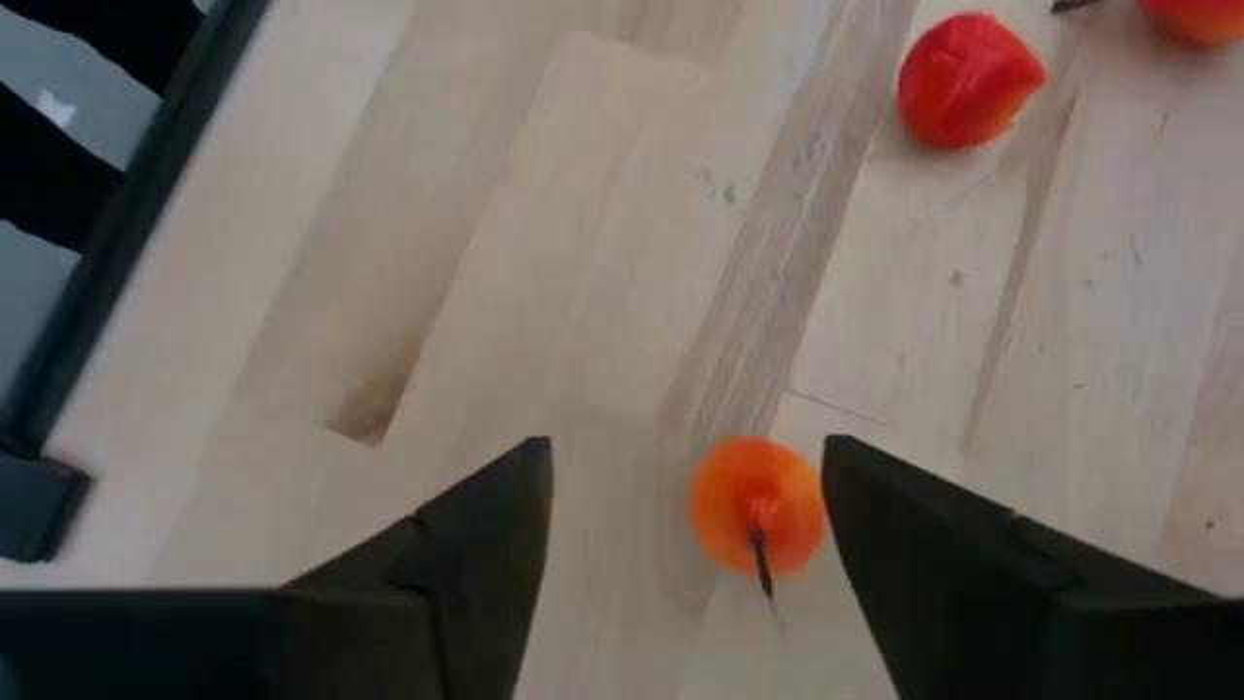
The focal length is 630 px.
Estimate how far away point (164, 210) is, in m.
0.182
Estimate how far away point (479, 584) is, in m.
0.069
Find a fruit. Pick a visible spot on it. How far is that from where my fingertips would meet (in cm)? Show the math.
Where the fingertips would meet: pixel (686, 462), depth ≈ 10.9 cm
Fruit: pixel (974, 70), depth ≈ 14.6 cm
Ahead = object depth - fingertip depth = 14.6 - 10.9 = 3.7 cm
Right of the fingertips ≈ 7.1 cm
Down from the fingertips ≈ -8.5 cm
Straight-line distance = sqrt(ahead^2 + right^2 + down^2) = sqrt(3.7^2 + 7.1^2 + (-8.5)^2) = 11.7 cm
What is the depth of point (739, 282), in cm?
16.6
